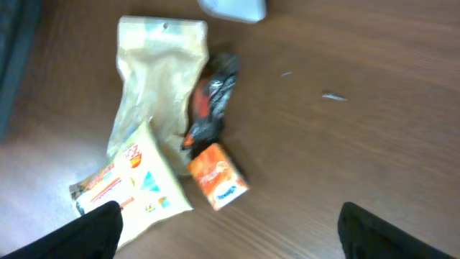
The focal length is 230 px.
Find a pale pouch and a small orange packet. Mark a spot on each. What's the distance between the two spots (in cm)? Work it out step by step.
Pale pouch: pixel (136, 182), depth ~ 31.9 cm
Small orange packet: pixel (216, 175), depth ~ 31.0 cm
Offset across the image ~ 11.1 cm
Depth offset = 31.9 - 31.0 = 0.9 cm
Straight-line distance = sqrt(offset across the image**2 + depth offset**2) = sqrt(11.1**2 + 0.9**2) = 11.1 cm
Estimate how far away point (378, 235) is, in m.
0.07
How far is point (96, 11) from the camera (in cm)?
43.7
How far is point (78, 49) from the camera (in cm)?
44.6
